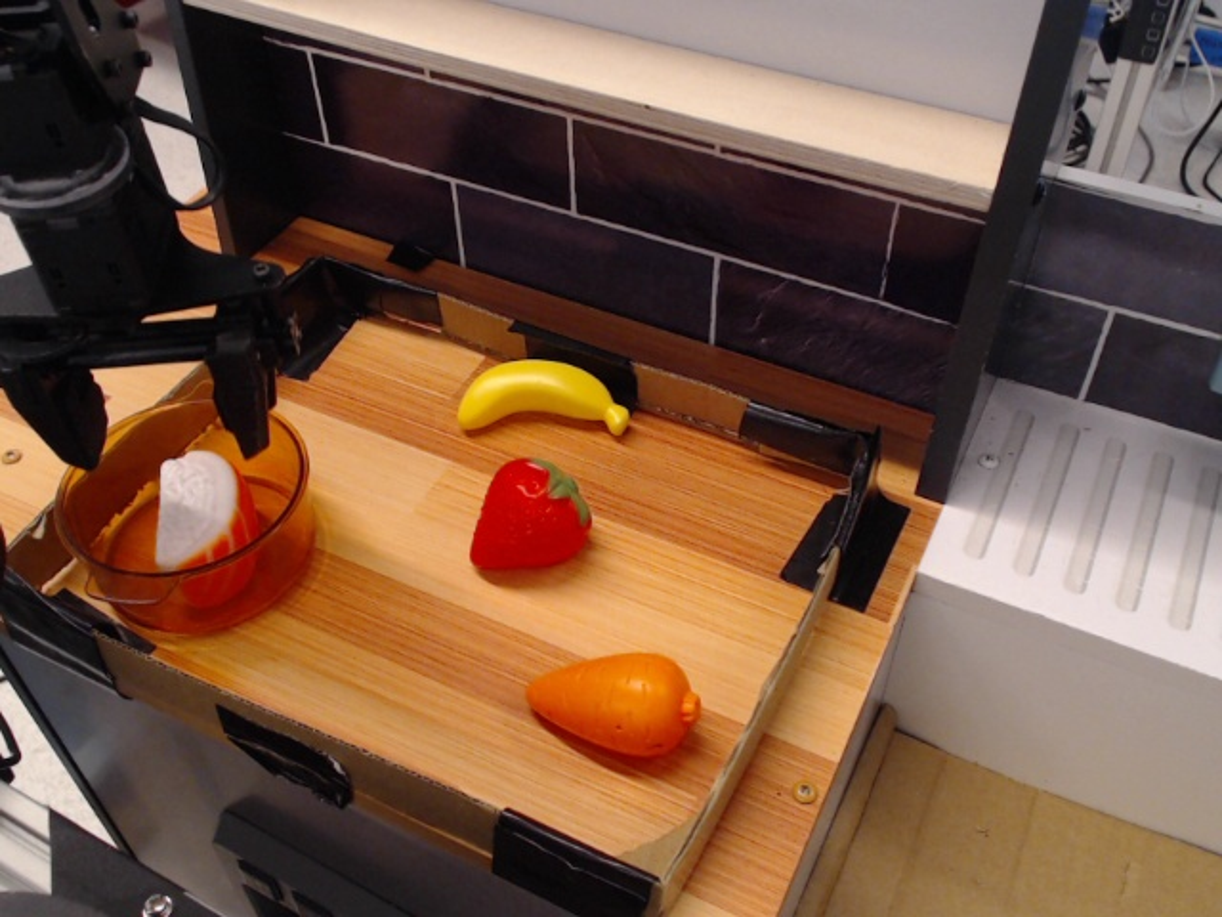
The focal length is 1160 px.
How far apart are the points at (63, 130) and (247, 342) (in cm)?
8.0
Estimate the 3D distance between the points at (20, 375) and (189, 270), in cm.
6.0
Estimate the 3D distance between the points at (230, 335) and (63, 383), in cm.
6.1
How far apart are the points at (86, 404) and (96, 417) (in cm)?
0.8
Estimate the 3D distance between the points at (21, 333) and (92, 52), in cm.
10.2
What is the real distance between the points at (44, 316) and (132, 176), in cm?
5.5
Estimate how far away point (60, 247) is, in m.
0.320
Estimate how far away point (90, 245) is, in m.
0.320
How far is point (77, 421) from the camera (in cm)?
37.6
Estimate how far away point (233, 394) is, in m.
0.364
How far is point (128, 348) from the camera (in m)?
0.358
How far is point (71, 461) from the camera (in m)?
0.381
